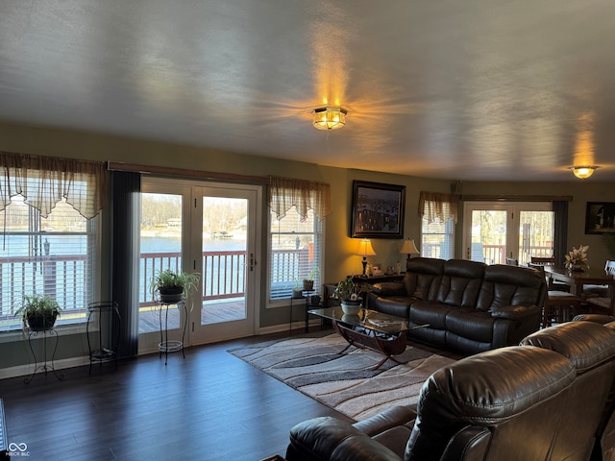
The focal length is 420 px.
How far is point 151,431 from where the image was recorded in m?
2.97

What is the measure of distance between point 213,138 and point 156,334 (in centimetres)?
237

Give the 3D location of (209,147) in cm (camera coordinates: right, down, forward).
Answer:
(-118, -99, 500)

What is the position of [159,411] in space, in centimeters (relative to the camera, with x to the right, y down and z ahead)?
(-116, 143, 329)

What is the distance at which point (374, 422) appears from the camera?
2057 mm

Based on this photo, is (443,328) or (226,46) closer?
(226,46)

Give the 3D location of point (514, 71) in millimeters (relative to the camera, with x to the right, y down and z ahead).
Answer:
(1189, -913, 2402)

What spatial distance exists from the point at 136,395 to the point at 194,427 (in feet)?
2.84

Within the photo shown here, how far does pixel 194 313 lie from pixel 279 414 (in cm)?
227

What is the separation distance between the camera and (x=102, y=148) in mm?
4441

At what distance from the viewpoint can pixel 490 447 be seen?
1.21m

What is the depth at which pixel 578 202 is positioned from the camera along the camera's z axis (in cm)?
779

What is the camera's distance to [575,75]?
96.5 inches

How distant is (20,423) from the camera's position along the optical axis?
10.1 ft

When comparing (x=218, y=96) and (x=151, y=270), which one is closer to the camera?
(x=218, y=96)

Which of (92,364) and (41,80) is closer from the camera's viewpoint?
(41,80)

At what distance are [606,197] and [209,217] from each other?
719 centimetres

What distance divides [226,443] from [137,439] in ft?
2.01

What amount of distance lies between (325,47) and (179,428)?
272 centimetres

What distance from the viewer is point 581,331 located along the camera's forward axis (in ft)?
5.43

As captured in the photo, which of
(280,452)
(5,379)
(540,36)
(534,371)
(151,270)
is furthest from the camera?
(151,270)

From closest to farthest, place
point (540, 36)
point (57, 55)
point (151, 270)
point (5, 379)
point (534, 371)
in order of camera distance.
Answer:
1. point (534, 371)
2. point (540, 36)
3. point (57, 55)
4. point (5, 379)
5. point (151, 270)

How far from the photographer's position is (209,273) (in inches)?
209
